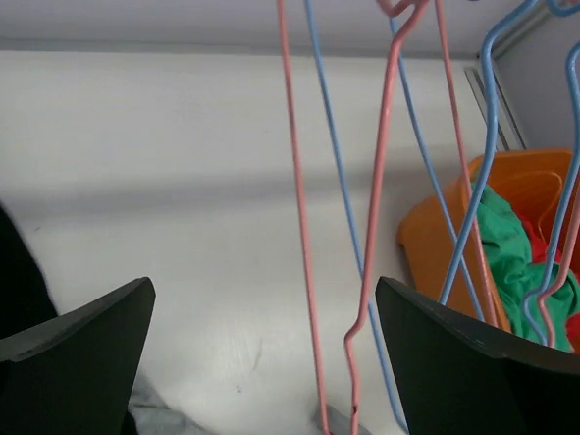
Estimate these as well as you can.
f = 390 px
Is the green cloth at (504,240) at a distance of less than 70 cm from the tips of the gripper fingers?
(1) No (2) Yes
2
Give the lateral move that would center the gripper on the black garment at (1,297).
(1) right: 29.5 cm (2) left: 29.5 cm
2
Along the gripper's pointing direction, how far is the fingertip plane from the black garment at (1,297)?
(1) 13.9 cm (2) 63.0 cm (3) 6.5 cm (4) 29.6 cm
1
